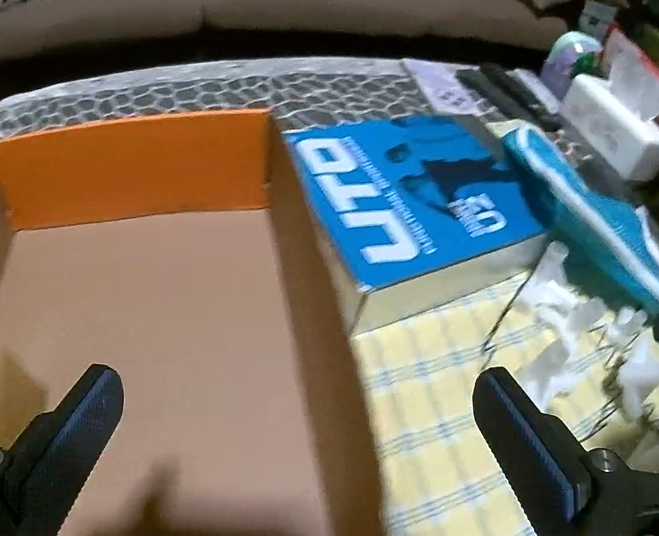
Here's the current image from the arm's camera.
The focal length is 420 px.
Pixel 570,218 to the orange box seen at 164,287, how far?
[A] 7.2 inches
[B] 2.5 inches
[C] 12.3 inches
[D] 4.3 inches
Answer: C
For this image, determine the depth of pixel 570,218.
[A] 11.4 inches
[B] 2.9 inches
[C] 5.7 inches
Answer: A
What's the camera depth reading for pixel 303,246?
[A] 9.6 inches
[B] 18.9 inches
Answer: A
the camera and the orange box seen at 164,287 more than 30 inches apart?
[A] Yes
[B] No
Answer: B
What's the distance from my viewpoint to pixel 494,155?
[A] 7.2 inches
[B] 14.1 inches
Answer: B
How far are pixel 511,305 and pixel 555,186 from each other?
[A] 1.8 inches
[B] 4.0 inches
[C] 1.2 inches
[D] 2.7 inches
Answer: B
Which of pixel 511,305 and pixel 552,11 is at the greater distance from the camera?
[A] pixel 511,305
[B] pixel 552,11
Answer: B
